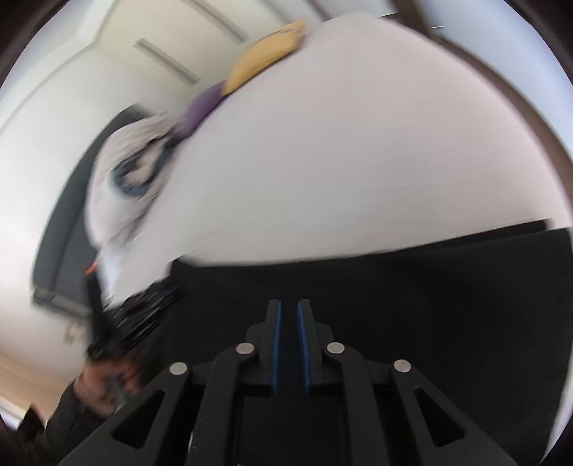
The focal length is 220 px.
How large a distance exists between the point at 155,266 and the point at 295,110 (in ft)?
1.689

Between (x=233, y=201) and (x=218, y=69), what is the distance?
253.1 centimetres

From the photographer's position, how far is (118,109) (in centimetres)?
157.9

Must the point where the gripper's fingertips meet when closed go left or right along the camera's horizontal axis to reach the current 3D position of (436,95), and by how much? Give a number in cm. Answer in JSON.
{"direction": "right", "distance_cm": 21.2}

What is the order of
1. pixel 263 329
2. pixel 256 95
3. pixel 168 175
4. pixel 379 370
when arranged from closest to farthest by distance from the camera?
pixel 379 370, pixel 263 329, pixel 256 95, pixel 168 175

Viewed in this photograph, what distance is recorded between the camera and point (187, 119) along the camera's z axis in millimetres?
911

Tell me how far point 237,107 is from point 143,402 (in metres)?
0.797

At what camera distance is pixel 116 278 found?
34.94 inches

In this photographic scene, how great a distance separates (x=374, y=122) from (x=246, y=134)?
327 millimetres

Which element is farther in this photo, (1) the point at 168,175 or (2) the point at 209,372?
(1) the point at 168,175

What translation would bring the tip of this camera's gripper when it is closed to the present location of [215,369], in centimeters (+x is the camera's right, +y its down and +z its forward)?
(-2.4, 0.6, -6.4)

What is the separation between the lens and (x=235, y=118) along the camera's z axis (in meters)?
0.588

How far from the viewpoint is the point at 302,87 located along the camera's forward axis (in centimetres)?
41.3

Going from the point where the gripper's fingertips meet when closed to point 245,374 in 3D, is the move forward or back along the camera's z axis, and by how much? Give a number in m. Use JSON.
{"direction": "back", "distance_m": 0.061}

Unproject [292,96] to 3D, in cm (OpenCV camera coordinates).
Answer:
(2.4, -34.4, 41.9)

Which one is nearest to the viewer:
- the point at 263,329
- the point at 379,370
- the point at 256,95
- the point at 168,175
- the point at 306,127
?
the point at 379,370

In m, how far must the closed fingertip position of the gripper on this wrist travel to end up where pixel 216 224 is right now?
0.293

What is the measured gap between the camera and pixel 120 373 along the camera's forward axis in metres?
0.175

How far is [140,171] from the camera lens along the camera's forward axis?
812mm

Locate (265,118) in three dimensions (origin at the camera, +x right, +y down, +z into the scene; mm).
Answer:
(-40, -302, 451)

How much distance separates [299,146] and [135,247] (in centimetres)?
80.1

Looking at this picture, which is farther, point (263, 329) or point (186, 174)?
point (186, 174)

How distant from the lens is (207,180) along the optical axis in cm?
49.9

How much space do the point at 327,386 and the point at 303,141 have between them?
33.8 cm

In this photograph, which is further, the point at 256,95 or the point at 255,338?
the point at 256,95

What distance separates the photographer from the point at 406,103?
0.722 ft

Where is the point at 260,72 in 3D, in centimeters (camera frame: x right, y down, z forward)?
(-9.2, -75.6, 72.8)
